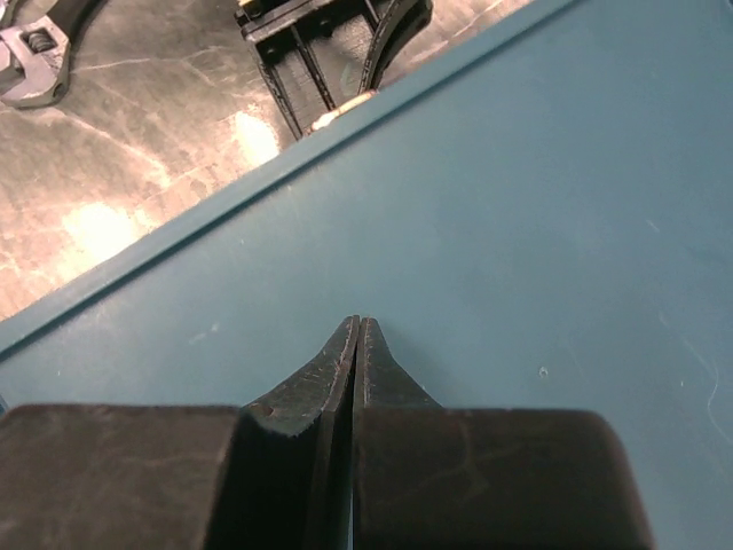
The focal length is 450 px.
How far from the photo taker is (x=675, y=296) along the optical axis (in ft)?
0.542

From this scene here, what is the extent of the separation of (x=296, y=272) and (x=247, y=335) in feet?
0.085

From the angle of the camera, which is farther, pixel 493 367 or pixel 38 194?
pixel 38 194

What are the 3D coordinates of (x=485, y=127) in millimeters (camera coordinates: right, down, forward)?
(40, -52, 163)

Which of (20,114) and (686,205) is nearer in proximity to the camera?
(686,205)

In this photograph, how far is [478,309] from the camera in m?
0.157

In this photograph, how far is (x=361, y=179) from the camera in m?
0.156

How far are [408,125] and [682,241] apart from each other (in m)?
0.111

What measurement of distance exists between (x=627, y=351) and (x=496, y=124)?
0.095 m

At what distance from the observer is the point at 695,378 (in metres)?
0.163

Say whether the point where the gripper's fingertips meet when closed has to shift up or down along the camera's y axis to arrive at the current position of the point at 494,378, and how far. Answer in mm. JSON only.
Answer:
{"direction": "down", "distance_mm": 18}

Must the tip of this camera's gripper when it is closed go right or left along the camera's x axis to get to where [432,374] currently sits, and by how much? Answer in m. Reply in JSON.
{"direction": "right", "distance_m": 0.025}

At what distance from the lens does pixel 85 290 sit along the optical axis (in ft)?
0.460

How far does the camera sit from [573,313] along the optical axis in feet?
0.527

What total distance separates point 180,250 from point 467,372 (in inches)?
4.12

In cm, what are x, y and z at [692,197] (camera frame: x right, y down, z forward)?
(12.0, -2.8, 16.9)

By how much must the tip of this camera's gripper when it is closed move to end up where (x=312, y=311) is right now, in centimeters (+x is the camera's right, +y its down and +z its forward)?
(-1.6, -0.6, 0.1)

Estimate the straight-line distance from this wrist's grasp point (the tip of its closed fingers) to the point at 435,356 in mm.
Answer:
28

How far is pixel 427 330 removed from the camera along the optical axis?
0.154 meters

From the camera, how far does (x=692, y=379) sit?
0.163 m

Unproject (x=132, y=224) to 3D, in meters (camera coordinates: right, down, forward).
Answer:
(-0.163, -0.032, 0.299)

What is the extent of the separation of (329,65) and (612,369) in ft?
0.622

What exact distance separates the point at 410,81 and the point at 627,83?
8.5 cm

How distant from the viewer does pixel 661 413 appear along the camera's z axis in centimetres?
16.0

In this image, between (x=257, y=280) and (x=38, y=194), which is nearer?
(x=257, y=280)
